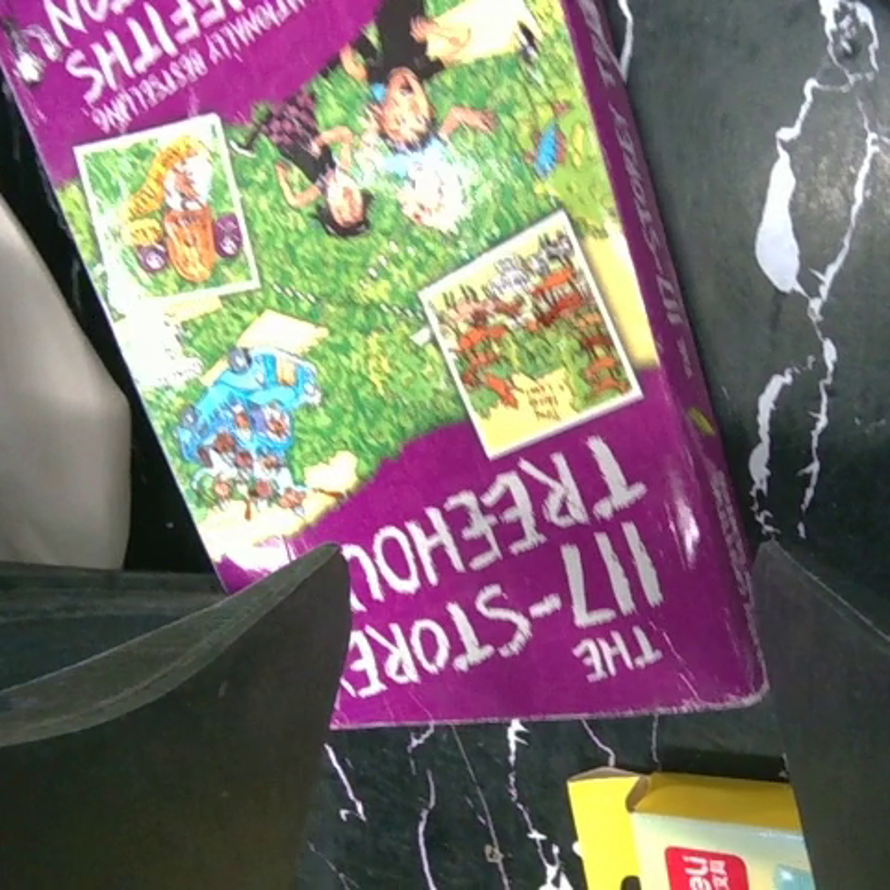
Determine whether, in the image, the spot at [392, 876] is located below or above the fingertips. Below
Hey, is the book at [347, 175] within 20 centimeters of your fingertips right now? Yep
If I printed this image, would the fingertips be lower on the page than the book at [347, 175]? Yep
